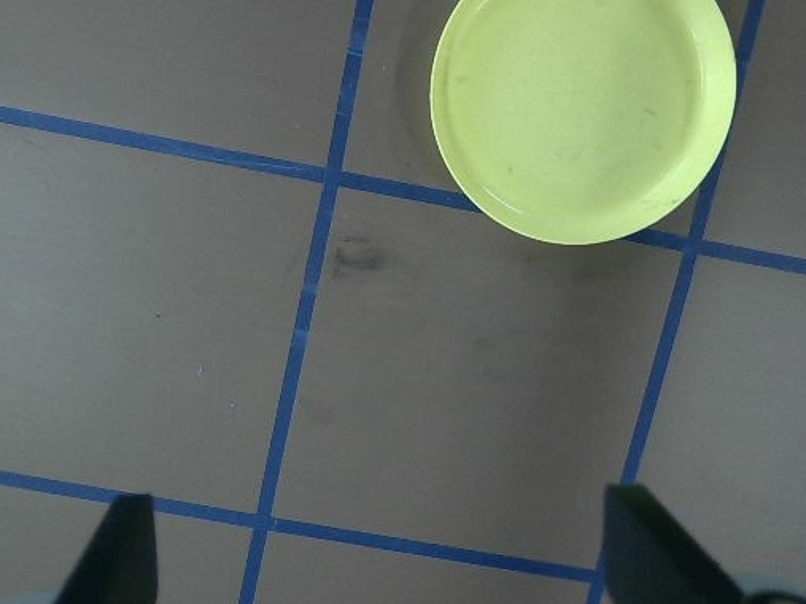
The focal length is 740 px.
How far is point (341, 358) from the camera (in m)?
0.48
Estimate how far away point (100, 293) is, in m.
0.47
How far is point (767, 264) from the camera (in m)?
0.48
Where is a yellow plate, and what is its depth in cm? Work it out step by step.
Pixel: (585, 69)
Edge pixels: (431, 86), (735, 86)
Apparent size = 735 − 431 = 304 px
Real size ≈ 18.4 cm
Depth = focal length × real size ÷ apparent size = 740 × 18.4 ÷ 304 = 44.8 cm
